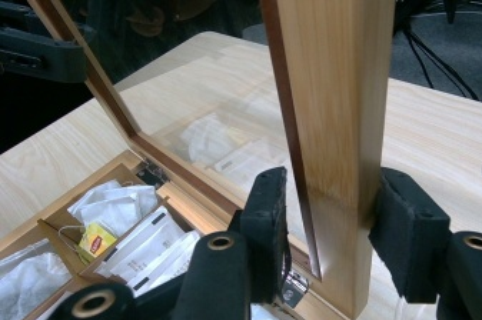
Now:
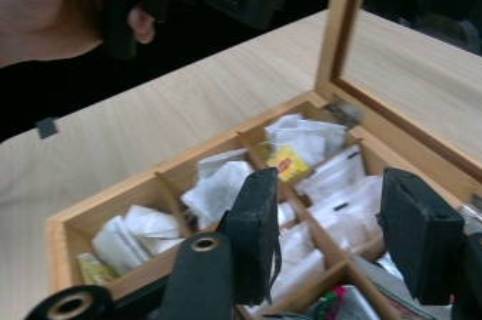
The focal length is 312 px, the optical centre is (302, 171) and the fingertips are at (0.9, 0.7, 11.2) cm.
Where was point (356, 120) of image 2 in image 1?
[166, 176]
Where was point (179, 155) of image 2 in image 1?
out of view
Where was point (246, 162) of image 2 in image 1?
[50, 252]
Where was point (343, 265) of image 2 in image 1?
out of view
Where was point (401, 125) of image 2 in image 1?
[190, 179]
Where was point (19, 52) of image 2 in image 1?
out of view
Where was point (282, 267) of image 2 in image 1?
out of view
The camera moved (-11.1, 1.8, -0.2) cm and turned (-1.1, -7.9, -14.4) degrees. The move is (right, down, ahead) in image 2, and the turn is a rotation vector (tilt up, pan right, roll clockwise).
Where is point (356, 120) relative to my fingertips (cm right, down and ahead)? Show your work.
Match in image 1: (166, 176)
Lens distortion: small
Corrected for the turn = (166, 176) rotated by (1.1, 7.9, 14.4) degrees = (218, 143)
Disparity in x = 218 - 356 = -138 px
Pixels from centre = 218 - 302 = -84 px
Depth = (focal length · move right - pixels from centre · move ahead) / disparity = (312 · (-11.1) - (-84) · (-0.2)) / (-138) = (-3463.2 - 16.8) / (-138) = -3480 / (-138) = 25.2 cm
Right of the camera = (x - centre x) · depth / focal length = (356 - 302) · 25.2 / 312 = 4.4 cm
Down from the camera = (y - centre y) · depth / focal length = (120 - 171) · 25.2 / 312 = -4.1 cm
From the fingertips = (right, down, depth) - fingertips = (4.4, -4.1, 25.2) - (0.9, 0.7, 11.2) = (3.5, -4.8, 14.0) cm
Is that point where the fingertips would close? no
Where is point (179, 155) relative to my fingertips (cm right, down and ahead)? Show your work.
Match in image 1: out of view, so can't triangulate
Estimated depth ≈ 24.3 cm
Right of the camera = (x - centre x) · depth / focal length = (179 - 302) · 24.3 / 312 = -9.6 cm
Down from the camera = (y - centre y) · depth / focal length = (155 - 171) · 24.3 / 312 = -1.2 cm
From the fingertips = (right, down, depth) - fingertips = (-9.6, -1.2, 24.3) - (0.9, 0.7, 11.2) = (-10.5, -1.9, 13.1) cm
Is that point where the fingertips would close? no
